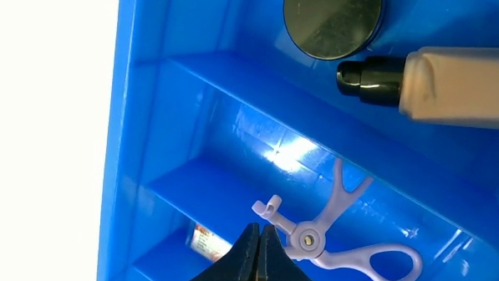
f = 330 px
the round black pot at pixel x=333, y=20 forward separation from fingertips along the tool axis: 7cm
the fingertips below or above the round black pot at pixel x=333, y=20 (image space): Below
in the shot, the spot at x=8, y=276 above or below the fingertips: Below
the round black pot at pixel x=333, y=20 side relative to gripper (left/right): Right
